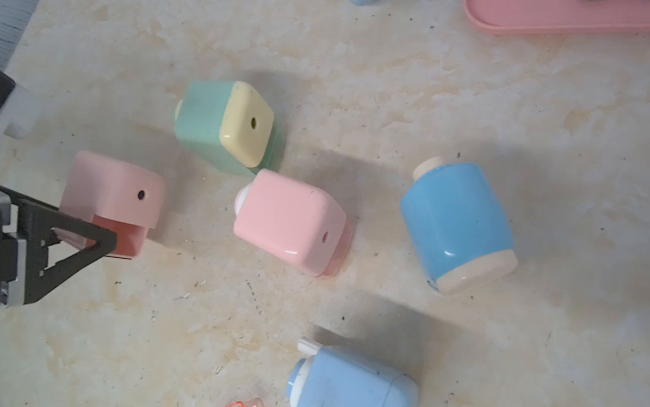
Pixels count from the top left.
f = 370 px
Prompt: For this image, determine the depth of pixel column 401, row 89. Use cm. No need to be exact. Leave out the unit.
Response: 35

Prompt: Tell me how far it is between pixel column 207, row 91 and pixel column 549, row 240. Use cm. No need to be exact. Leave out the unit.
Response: 29

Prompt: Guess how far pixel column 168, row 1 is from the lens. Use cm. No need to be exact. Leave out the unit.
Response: 49

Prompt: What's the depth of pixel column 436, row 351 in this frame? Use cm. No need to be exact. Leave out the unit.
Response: 27

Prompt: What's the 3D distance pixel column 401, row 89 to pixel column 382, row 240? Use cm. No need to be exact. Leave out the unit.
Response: 13

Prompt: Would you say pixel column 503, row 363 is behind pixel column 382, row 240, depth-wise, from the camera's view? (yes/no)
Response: No

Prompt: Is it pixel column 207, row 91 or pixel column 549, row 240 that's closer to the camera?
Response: pixel column 549, row 240

